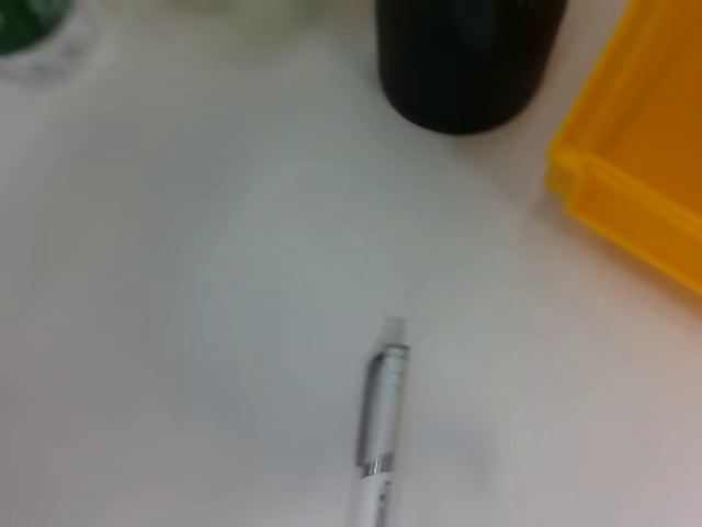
1. In this picture, how far from the camera is the surface at (486, 59)?
Maybe 25.9 cm.
2. Please give distance of the surface at (108, 422) from the surface at (588, 70).
Around 26.4 cm.
3. am i right that the surface at (593, 327) is further from camera than the surface at (588, 70)
Reply YES or NO.
NO
